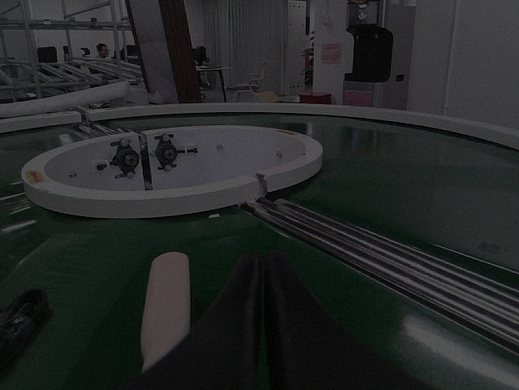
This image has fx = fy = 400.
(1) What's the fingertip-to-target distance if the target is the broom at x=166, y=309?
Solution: 231 mm.
